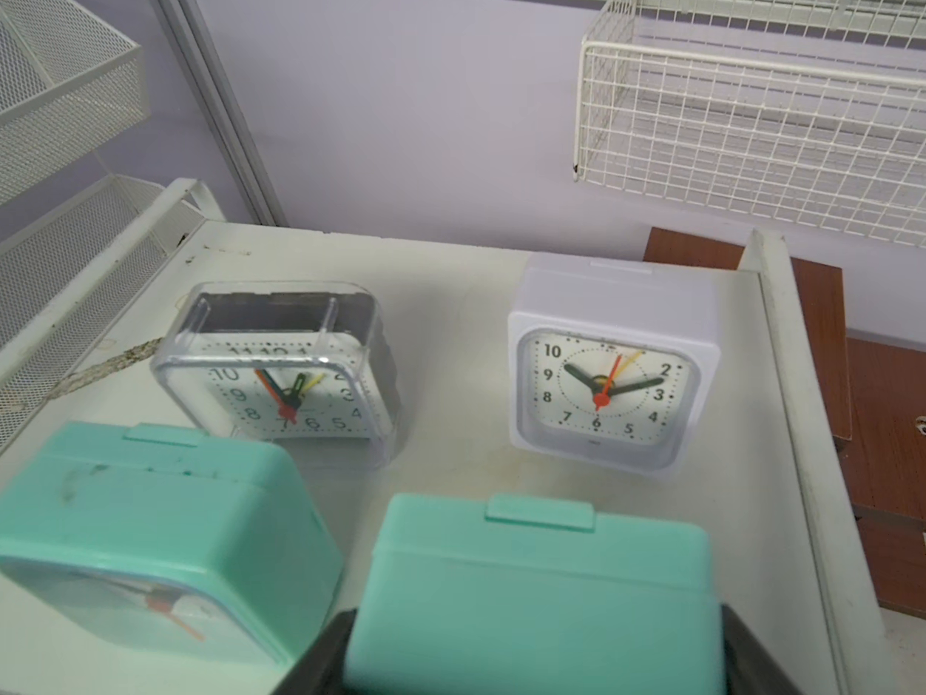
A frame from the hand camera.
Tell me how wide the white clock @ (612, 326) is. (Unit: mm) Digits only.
59
